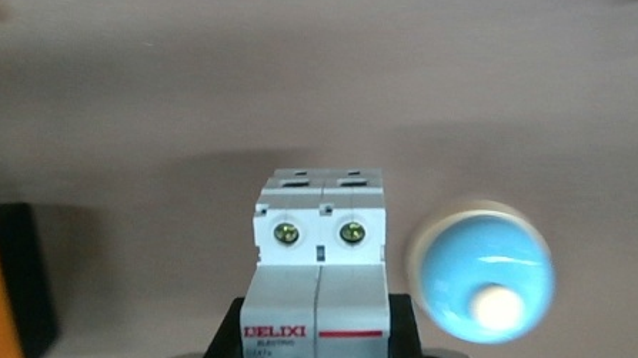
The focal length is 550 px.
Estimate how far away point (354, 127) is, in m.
0.255
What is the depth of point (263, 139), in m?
0.255
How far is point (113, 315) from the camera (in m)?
0.277
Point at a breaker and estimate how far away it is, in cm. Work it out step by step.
Pixel: (314, 317)
Edges: (241, 316), (388, 316)
Apparent size = 388 - 241 = 147 px
True size ≈ 3.5 cm
Depth = focal length × true size / apparent size = 550 × 3.5 / 147 = 13.1 cm
